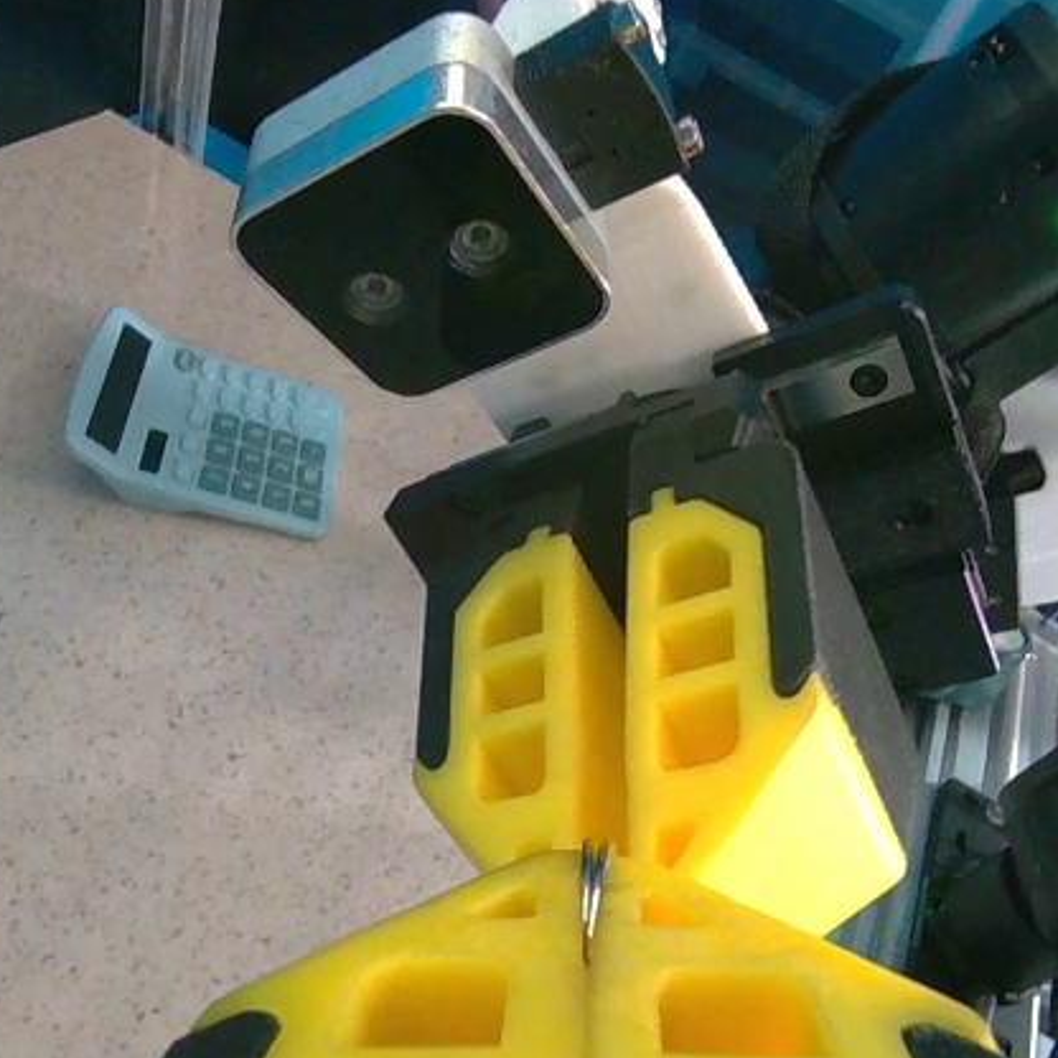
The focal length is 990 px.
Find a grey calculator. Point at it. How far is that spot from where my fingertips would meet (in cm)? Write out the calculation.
Where the fingertips would meet: pixel (585, 914), depth ≈ 9.3 cm
Grey calculator: pixel (192, 431), depth ≈ 54.6 cm
Forward = object depth − fingertip depth = 54.6 − 9.3 = 45.3 cm
Right of the fingertips ≈ -21.1 cm
Down from the fingertips ≈ -10.0 cm
Distance = √(forward² + right² + down²) = √(45.3² + (-21.1)² + (-10.0)²) = 51.0 cm
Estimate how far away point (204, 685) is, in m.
0.476
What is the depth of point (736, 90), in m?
0.637
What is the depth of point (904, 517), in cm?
16.8
